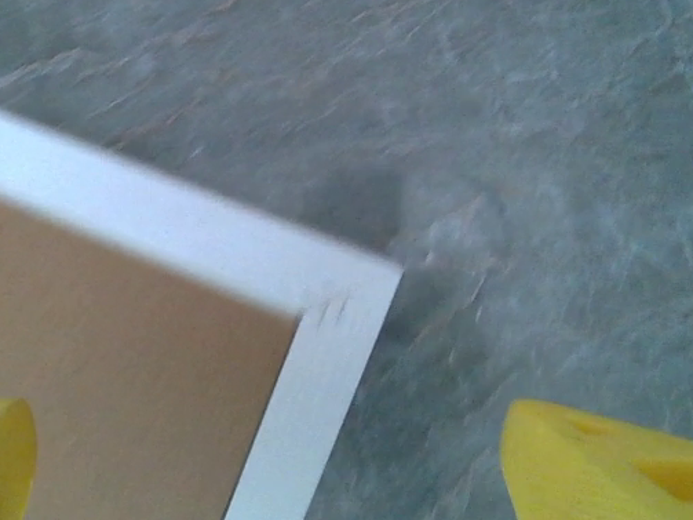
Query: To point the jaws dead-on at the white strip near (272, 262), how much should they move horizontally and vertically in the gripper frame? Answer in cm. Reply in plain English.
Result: 0.1 cm right and 0.5 cm up, roughly.
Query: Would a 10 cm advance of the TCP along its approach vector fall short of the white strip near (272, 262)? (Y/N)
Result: N
